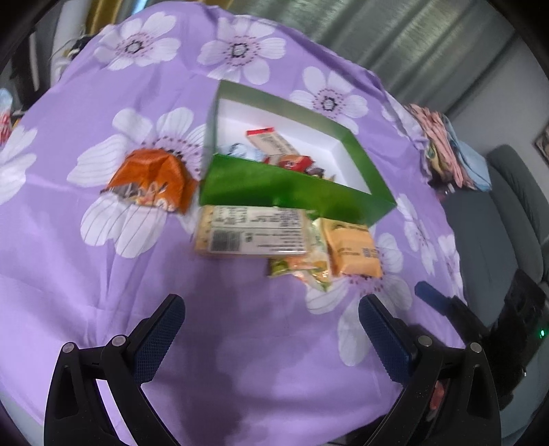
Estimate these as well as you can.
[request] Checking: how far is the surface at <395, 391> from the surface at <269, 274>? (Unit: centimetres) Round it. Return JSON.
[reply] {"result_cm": 23}
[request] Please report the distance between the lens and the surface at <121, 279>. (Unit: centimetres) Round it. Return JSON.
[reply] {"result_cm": 13}
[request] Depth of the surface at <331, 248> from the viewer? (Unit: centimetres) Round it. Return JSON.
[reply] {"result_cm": 24}
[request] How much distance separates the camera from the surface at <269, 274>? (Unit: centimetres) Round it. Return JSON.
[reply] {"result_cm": 19}
